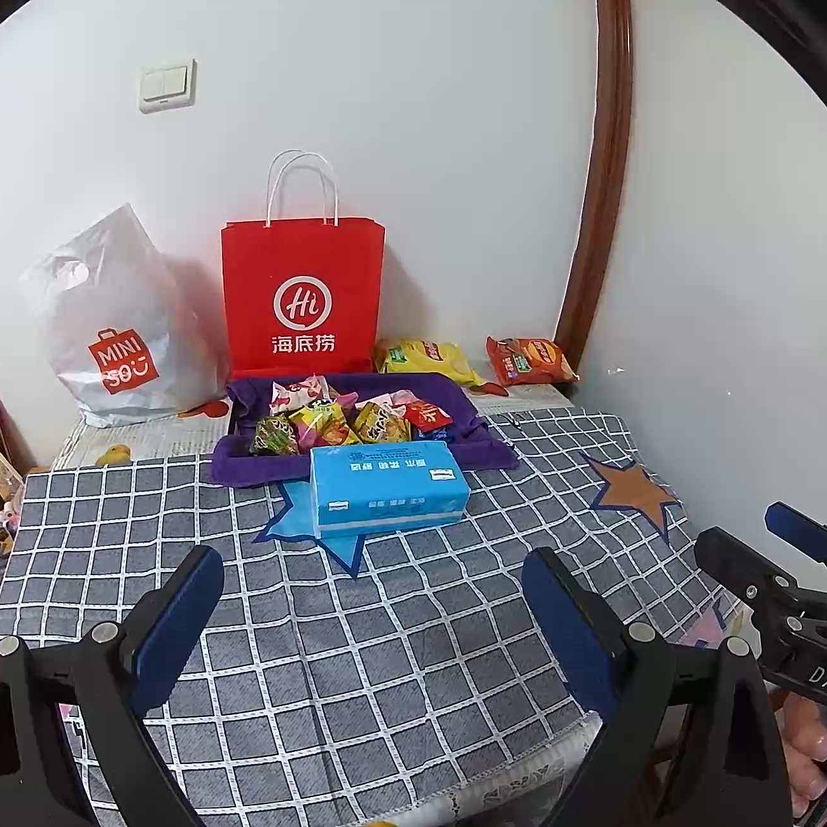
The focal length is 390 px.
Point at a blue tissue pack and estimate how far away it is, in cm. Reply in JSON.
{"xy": [392, 486], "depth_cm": 37.9}
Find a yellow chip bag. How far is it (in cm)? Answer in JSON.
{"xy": [410, 354], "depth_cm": 66.6}
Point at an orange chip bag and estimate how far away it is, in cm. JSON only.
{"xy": [519, 360], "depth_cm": 72.0}
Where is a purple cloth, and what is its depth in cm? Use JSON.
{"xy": [476, 449], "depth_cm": 48.0}
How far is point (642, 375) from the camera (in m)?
0.613
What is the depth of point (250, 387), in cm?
57.1
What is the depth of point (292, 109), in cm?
42.1
